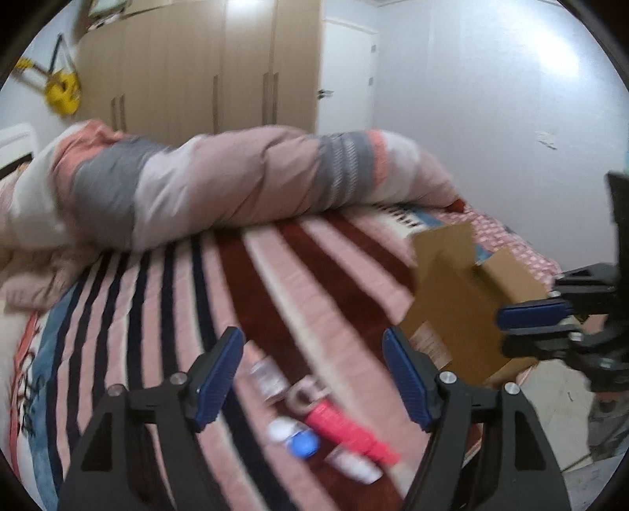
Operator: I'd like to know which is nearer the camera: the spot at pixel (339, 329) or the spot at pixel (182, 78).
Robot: The spot at pixel (339, 329).
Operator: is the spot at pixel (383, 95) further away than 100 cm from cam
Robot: Yes.
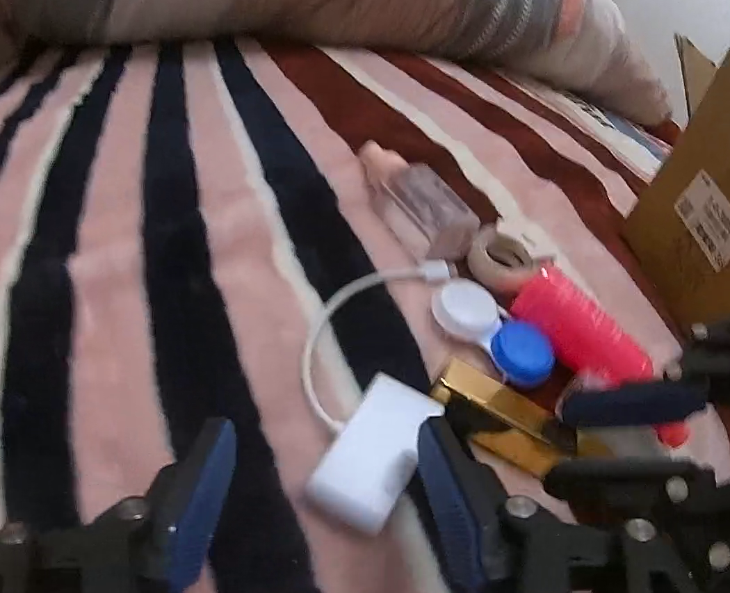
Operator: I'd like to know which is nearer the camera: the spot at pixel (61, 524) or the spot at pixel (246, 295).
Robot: The spot at pixel (61, 524).
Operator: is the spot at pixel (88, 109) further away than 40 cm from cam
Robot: No.
